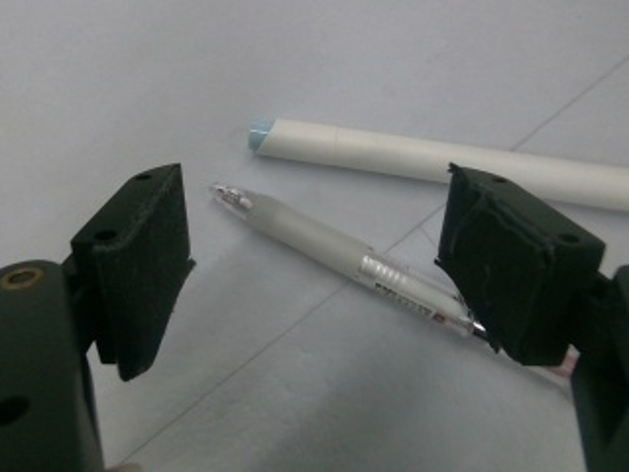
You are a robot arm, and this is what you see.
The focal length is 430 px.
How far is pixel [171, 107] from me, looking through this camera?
Depth: 14.8 cm.
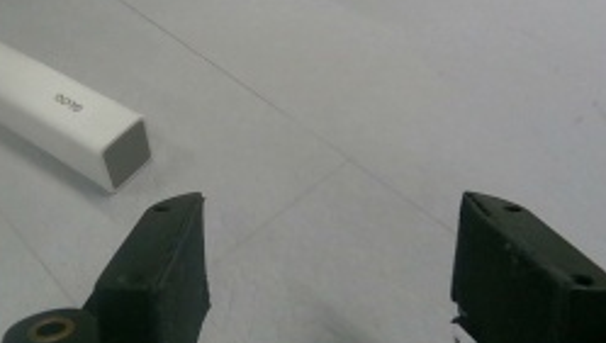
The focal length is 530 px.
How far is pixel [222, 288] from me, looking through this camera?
Depth: 14.2 cm.
